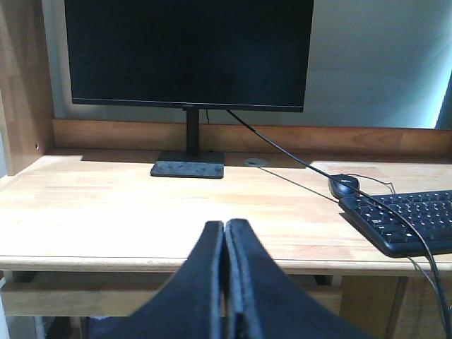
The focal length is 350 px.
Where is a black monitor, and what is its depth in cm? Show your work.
Position in the image: (187, 52)
Edges: (70, 88), (305, 88)
Apparent size = 305 - 70 = 235 px
Real size ≈ 52.9 cm
Depth = focal length × real size / apparent size = 350 × 52.9 / 235 = 78.8 cm
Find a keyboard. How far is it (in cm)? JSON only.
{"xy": [423, 212], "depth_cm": 62.5}
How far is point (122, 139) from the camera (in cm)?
98.4
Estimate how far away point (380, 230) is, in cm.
57.2
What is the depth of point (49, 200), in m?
0.72
